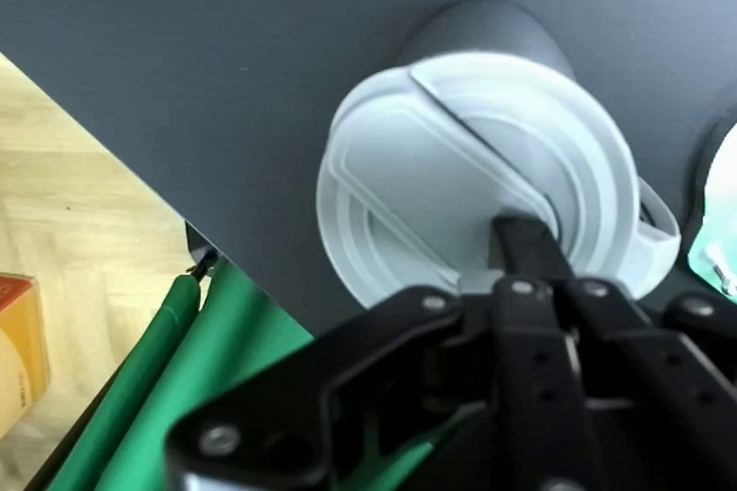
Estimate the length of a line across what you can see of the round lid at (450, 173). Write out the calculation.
Real size ≈ 8.6 cm
Edge pixels: (318, 190), (629, 152)
Apparent size = sqrt((629 - 318)^2 + (190 - 152)^2) = 313 px
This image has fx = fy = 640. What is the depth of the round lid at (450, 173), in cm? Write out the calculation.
Depth = focal length * real size / apparent size = 640 * 8.6 / 313 = 17.6 cm
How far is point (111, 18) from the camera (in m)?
0.403
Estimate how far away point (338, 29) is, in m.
0.393
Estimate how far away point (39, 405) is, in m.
1.579
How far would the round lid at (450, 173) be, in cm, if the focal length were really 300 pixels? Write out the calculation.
Depth = focal length * real size / apparent size = 300 * 8.6 / 313 = 8.2 cm
